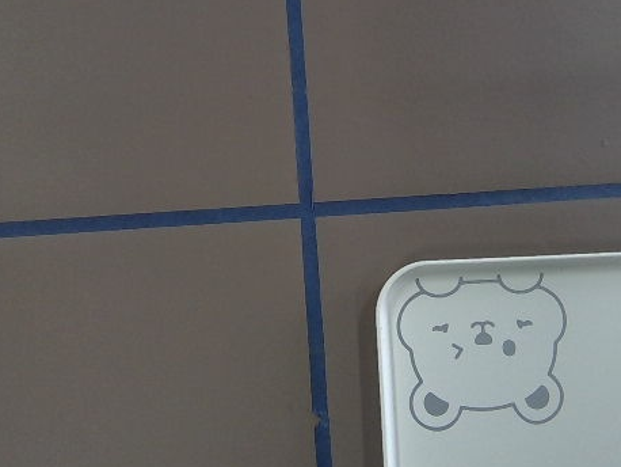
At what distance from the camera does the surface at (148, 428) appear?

41 centimetres

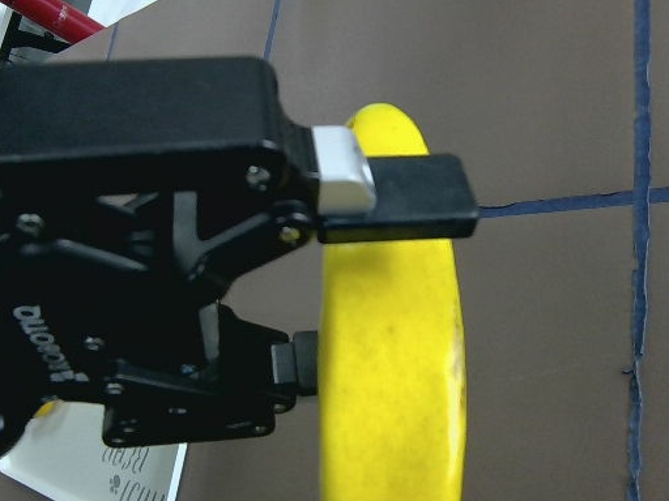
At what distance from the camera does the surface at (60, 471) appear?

71 centimetres

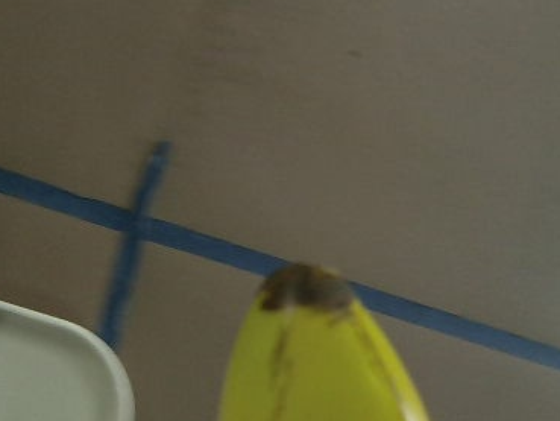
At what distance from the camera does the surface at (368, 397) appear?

12 centimetres

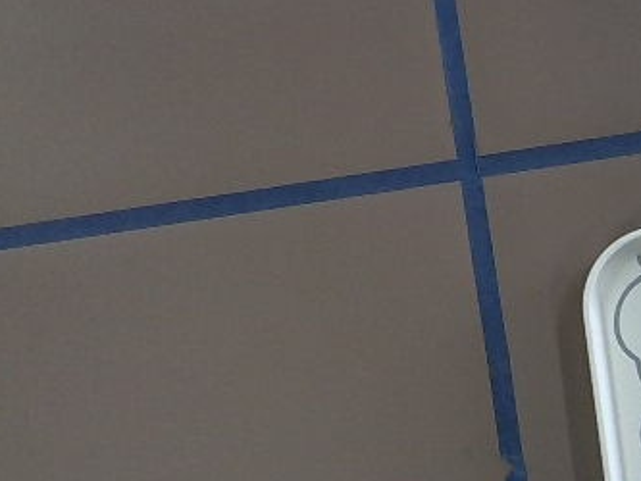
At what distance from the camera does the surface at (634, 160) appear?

39 centimetres

